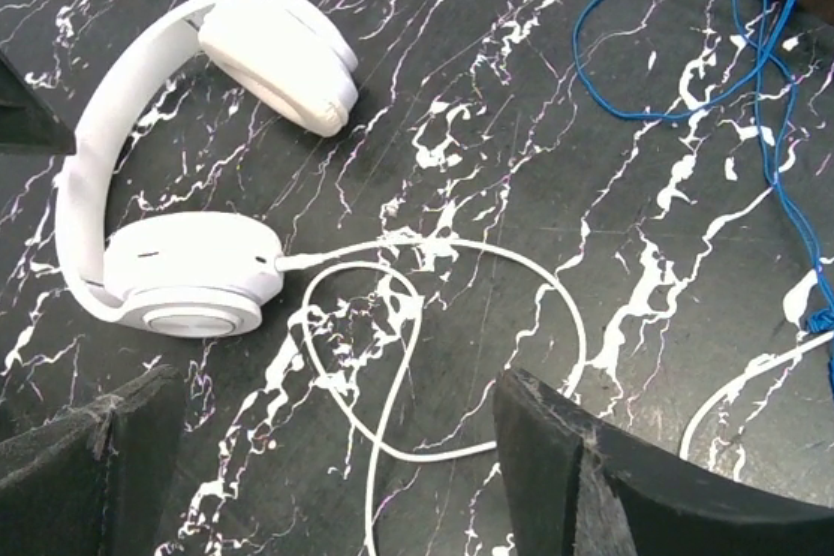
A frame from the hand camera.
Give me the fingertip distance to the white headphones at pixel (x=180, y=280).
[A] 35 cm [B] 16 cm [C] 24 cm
[B] 16 cm
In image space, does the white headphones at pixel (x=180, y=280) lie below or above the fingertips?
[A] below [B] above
[B] above
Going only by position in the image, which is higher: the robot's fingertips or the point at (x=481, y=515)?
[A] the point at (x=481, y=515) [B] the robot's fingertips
[B] the robot's fingertips
